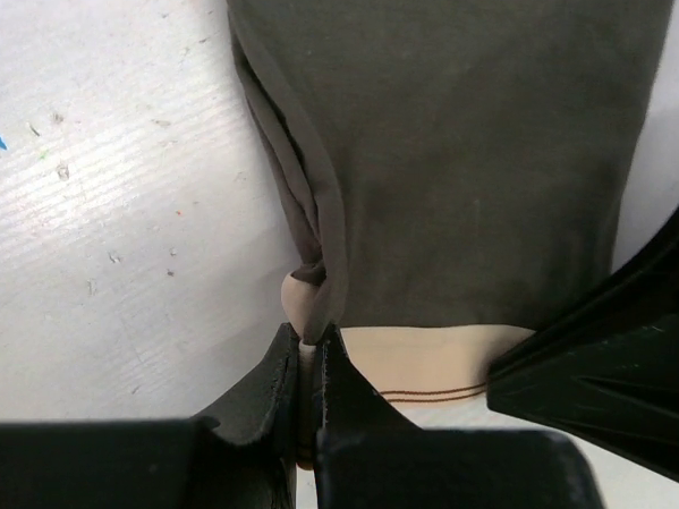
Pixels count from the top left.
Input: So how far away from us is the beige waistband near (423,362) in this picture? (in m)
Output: 0.169
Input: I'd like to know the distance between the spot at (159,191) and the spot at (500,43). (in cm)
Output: 12.8
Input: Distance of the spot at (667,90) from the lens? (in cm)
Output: 18.2
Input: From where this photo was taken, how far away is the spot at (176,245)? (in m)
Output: 0.148
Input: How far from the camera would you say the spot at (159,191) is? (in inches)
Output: 5.7
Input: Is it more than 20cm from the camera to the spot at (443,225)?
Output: Nope.
